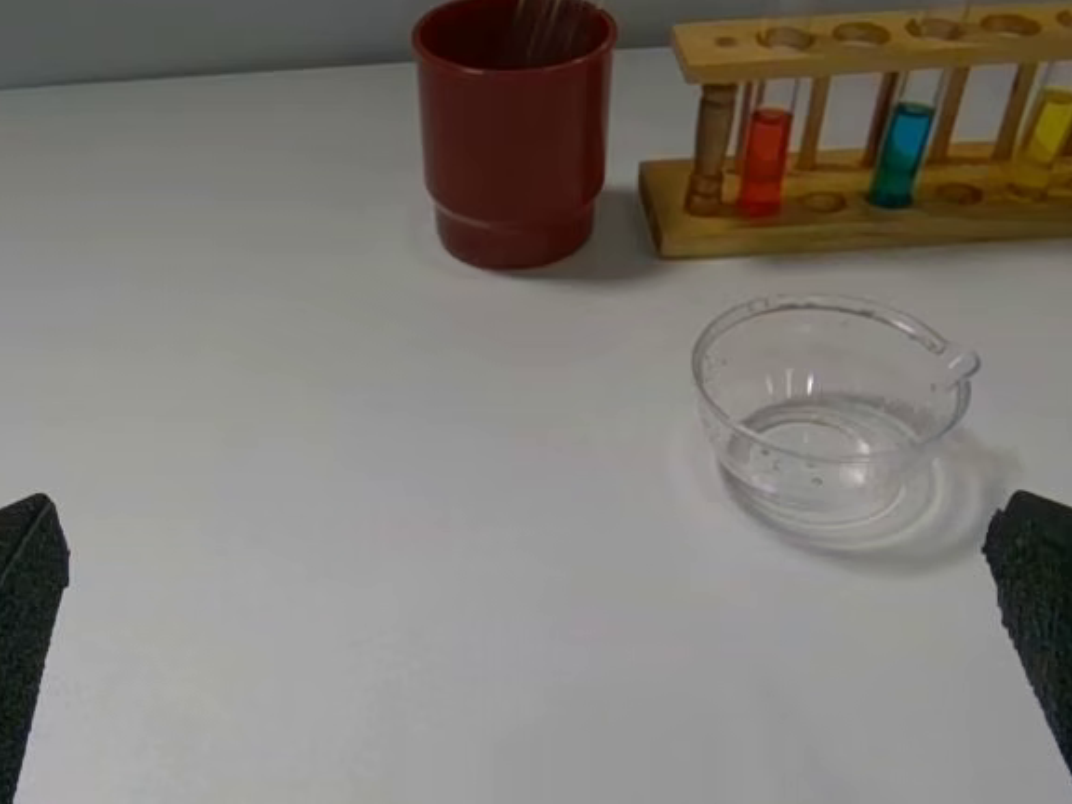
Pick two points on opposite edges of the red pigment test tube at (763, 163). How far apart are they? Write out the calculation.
Physical span ≈ 4.3 cm
Edge pixels: (756, 215), (772, 106)
Apparent span = √((772 − 756)² + (215 − 106)²) = 110 px
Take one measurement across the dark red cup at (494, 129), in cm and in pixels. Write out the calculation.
Physical span ≈ 7.3 cm
Edge pixels: (423, 129), (605, 129)
Apparent span = 605 − 423 = 182 px
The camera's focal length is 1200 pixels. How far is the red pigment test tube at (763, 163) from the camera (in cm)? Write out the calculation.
Distance = focal length × physical span / apparent span = 1200 × 4.3 / 110 = 46.9 cm
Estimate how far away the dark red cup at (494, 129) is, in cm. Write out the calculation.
Distance = focal length × physical span / apparent span = 1200 × 7.3 / 182 = 48.1 cm
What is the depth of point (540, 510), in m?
0.407
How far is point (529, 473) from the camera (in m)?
0.419
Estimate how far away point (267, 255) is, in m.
0.523
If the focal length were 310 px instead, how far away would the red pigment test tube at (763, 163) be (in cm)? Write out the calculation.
Distance = focal length × physical span / apparent span = 310 × 4.3 / 110 = 12.1 cm
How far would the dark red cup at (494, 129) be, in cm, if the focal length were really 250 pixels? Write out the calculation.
Distance = focal length × physical span / apparent span = 250 × 7.3 / 182 = 10.0 cm
